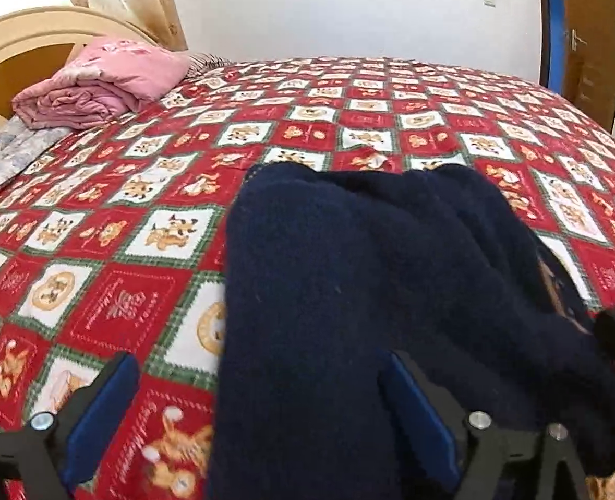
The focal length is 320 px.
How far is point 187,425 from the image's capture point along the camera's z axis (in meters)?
0.155

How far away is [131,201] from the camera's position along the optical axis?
0.358 metres

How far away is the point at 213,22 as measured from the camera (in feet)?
5.214

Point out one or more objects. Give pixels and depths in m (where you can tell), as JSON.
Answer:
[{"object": "folded pink blanket", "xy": [101, 84], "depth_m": 0.717}, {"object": "brown door", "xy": [591, 9]}, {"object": "red patterned bedspread", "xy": [101, 274], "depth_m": 0.256}, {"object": "dark navy knitted sweater", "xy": [351, 305]}]

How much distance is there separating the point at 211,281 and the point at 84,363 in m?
0.122

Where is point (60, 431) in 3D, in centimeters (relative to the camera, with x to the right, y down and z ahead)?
(-6.0, 4.6, 5.2)

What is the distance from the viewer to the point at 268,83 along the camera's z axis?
2.658 ft

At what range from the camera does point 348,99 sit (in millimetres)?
626

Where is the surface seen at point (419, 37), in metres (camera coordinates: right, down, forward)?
(0.782, -1.375, 1.661)

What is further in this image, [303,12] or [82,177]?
[303,12]

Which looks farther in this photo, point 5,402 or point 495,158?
point 495,158

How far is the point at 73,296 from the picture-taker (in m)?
0.236

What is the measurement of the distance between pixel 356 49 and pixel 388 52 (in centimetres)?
21.4

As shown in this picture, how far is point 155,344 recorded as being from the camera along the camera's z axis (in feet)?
0.651

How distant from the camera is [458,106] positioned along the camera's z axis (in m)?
0.593

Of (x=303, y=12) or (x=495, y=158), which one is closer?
(x=495, y=158)

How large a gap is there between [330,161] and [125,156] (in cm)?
37.5

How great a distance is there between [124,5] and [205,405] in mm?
1863
